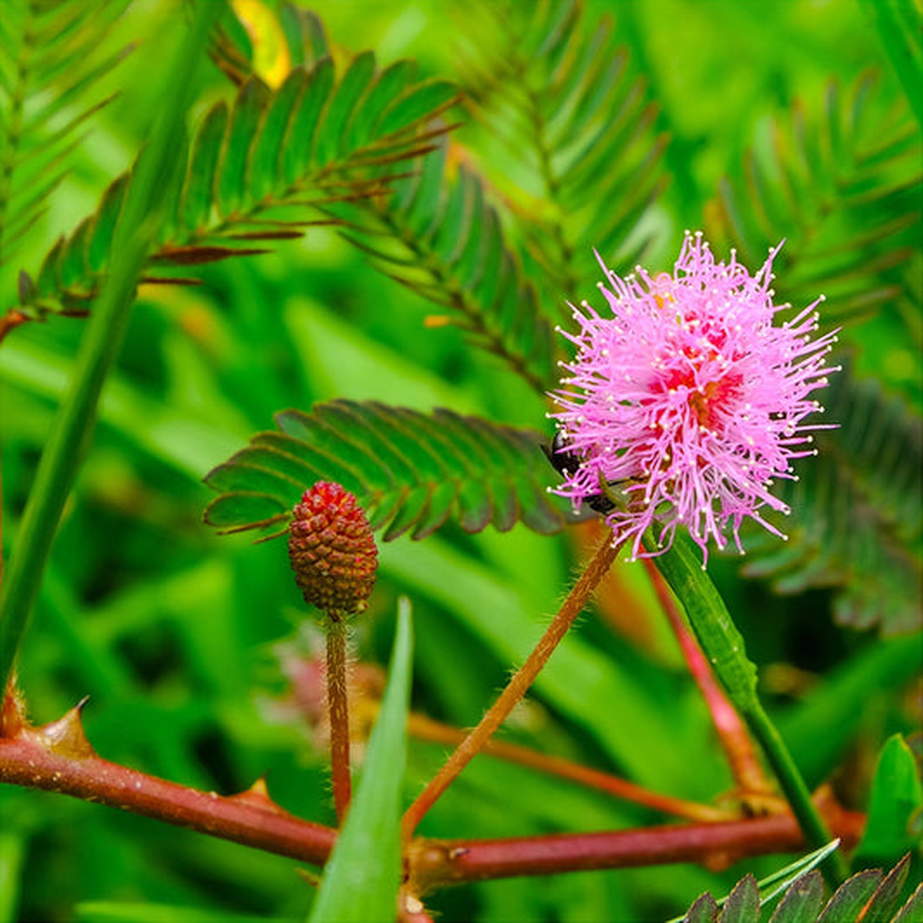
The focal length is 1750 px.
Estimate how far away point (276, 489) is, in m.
0.110
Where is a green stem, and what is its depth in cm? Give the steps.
Position in the image: (742, 683)
Edges: (648, 537), (842, 880)
Apparent size = sqrt((842 - 648)^2 + (880 - 537)^2) = 394 px
Actual size: about 2.4 cm
Depth = focal length * actual size / apparent size = 1750 * 2.4 / 394 = 10.7 cm
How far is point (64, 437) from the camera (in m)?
0.095
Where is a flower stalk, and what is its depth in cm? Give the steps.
Position in the image: (338, 596)
Edges: (328, 482), (342, 821)
Apparent size = sqrt((342 - 328)^2 + (821 - 482)^2) = 339 px
Actual size: about 1.9 cm
Depth = focal length * actual size / apparent size = 1750 * 1.9 / 339 = 9.8 cm
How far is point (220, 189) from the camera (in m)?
0.117
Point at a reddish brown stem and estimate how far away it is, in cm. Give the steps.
Position in the image: (613, 847)
Edges: (413, 864), (863, 823)
Apparent size = sqrt((863 - 413)^2 + (864 - 823)^2) = 452 px
Actual size: about 3.0 cm
Depth = focal length * actual size / apparent size = 1750 * 3.0 / 452 = 11.6 cm
